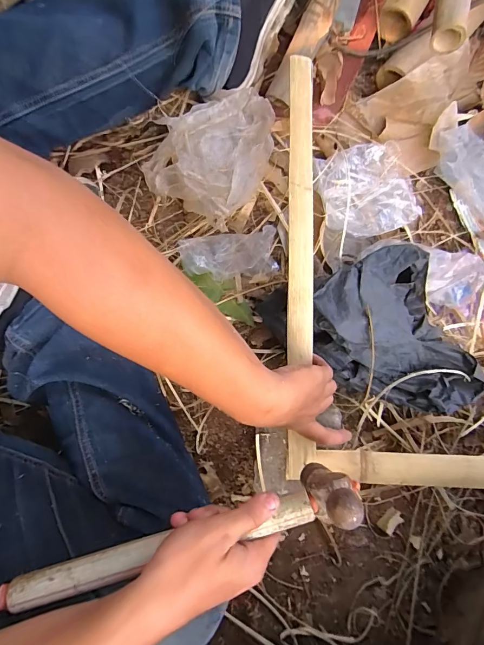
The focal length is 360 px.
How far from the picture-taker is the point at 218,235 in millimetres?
516

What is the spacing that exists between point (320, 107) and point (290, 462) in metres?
0.535

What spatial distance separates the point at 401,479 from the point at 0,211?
42.7 cm

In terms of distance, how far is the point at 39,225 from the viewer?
16.9cm

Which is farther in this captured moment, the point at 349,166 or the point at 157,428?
the point at 349,166

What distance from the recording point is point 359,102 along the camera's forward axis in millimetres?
575

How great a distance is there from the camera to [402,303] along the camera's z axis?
1.483 feet

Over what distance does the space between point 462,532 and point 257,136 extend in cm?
60.5

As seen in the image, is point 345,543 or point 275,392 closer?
point 275,392

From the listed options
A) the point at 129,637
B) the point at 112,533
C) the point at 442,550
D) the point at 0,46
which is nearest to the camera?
the point at 129,637

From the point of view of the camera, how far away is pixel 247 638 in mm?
429

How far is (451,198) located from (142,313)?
0.549 meters

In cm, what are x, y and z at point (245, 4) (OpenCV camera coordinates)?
(0.5, -45.6, 51.0)

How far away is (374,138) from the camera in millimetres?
560

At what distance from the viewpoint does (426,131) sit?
566mm

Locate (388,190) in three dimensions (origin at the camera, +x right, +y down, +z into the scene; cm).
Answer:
(21.5, -19.4, 52.0)

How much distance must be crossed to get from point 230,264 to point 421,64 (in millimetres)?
416

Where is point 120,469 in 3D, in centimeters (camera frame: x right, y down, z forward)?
(-12.4, 15.0, 36.1)

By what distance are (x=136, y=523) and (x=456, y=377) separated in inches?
15.69

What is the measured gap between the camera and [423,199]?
56.2 centimetres

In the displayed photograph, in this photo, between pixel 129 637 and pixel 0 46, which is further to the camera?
pixel 0 46

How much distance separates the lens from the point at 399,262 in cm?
45.3

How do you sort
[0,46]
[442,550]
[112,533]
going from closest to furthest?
[112,533] < [0,46] < [442,550]
